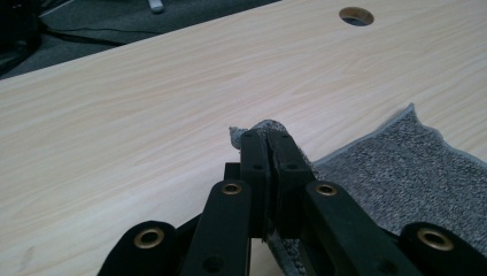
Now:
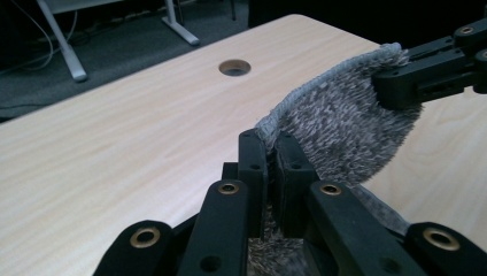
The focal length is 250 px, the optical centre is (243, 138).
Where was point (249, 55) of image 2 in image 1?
[372, 5]
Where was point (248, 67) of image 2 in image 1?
[370, 18]
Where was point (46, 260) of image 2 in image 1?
[199, 160]
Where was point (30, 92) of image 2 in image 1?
[113, 17]
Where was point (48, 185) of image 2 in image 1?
[190, 100]
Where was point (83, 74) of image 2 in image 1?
[160, 5]
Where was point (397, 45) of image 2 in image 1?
moved
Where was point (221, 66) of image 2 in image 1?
[340, 12]
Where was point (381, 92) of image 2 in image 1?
moved
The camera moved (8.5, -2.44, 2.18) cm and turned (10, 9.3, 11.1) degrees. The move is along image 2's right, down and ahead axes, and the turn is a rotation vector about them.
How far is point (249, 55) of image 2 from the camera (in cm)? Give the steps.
Same point in image 1: (372, 5)
Lens distortion: small
Corrected for the turn = (372, 5) rotated by (-10, -9.3, -11.1) degrees = (297, 47)
Shift in x = 297 - 249 = 48 px
Pixels from centre = 297 - 243 = 54 px
Depth = (focal length × move right - pixels from centre × move ahead) / shift = (250 × 8.5 - 54 × 2.18) / 48 = (2125 - 117.72) / 48 = 2007.28 / 48 = 41.8 cm
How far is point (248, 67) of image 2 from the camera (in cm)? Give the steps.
Same point in image 1: (370, 18)
Lens distortion: small
Corrected for the turn = (370, 18) rotated by (-10, -9.3, -11.1) degrees = (298, 57)
Shift in x = 298 - 248 = 50 px
Pixels from centre = 298 - 243 = 55 px
Depth = (focal length × move right - pixels from centre × move ahead) / shift = (250 × 8.5 - 55 × 2.18) / 50 = (2125 - 119.9) / 50 = 2005.1 / 50 = 40.1 cm
